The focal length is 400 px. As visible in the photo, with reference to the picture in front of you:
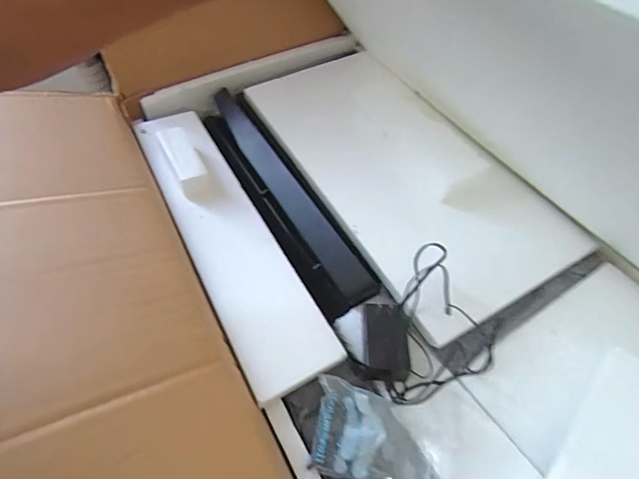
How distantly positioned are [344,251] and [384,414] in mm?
196

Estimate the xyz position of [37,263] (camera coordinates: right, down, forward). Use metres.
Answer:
(-0.286, 0.023, 0.382)

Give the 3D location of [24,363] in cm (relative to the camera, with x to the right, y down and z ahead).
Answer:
(-24.9, 10.4, 32.5)

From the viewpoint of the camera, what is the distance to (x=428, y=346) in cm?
47.8

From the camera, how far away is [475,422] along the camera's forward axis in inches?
17.21

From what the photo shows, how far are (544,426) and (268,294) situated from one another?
31.8 centimetres

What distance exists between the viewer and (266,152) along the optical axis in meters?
0.62

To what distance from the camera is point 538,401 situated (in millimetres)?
453

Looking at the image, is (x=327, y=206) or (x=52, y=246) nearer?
(x=52, y=246)

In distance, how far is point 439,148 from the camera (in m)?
0.60

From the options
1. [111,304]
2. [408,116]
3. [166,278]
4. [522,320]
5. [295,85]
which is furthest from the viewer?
[295,85]

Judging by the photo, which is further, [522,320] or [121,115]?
[121,115]

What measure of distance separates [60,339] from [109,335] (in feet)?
0.13

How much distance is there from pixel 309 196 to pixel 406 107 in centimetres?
22.6

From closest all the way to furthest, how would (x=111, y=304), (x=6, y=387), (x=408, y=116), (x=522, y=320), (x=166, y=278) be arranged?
(x=6, y=387) < (x=111, y=304) < (x=166, y=278) < (x=522, y=320) < (x=408, y=116)

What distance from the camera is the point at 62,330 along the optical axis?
0.35 m

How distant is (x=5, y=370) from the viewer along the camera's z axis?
0.32 m

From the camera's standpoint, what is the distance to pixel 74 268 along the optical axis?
1.287 ft

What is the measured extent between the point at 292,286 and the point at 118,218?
0.22m

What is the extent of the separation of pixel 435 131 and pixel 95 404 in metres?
0.56

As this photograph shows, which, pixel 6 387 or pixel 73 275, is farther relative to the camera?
pixel 73 275

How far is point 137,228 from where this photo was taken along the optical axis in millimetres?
454

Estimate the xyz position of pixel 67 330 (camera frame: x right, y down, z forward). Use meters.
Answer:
(-0.231, 0.082, 0.353)
